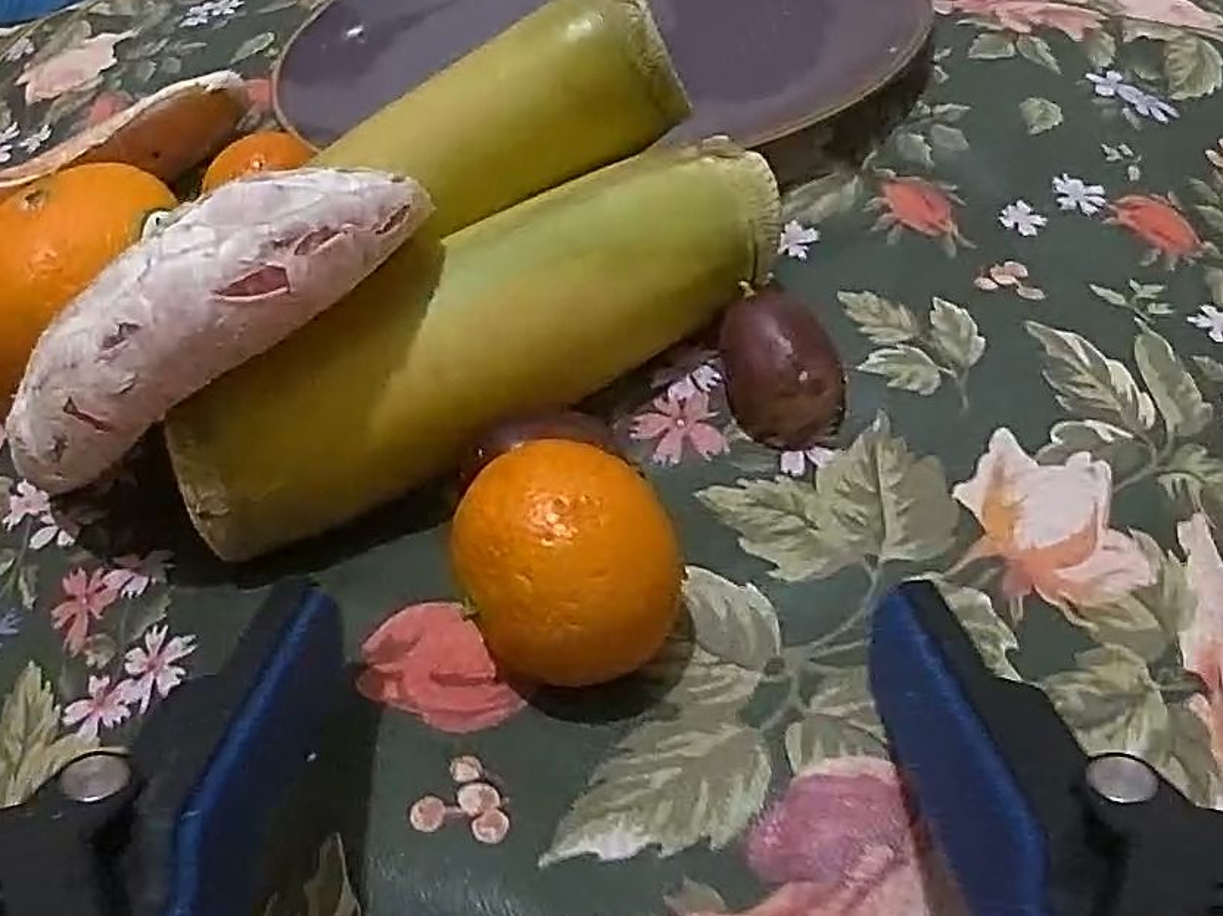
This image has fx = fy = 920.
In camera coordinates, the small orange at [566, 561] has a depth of 11 cm.
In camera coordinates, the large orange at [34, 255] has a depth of 16 cm.
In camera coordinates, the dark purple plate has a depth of 26 cm.
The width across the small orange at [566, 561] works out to 3 cm.
